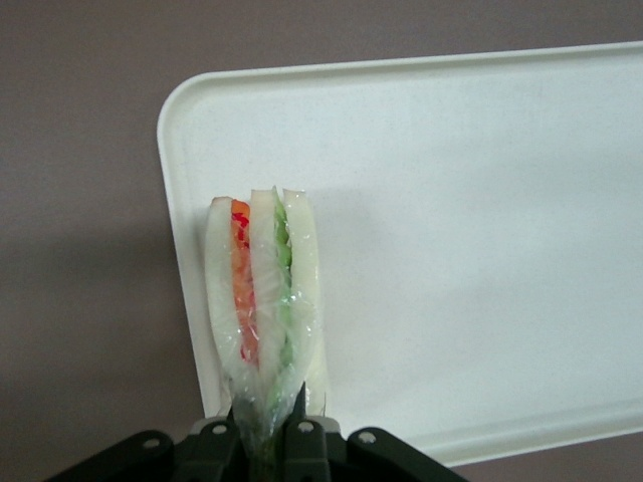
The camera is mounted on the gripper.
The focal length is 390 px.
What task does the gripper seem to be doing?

It seems to be placing a wrapped sandwich on a tray or picking it up from there.

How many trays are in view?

One

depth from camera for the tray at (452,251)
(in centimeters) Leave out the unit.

25.8

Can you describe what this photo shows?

A black gripper holds a sandwich in clear plastic wrap, with red and green fillings between slices of white bread. Beneath it is a white tray with rounded corners and a raised rim. The tray rests on a plain brownish-grey surface.

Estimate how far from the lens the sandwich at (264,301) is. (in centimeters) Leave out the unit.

13.6

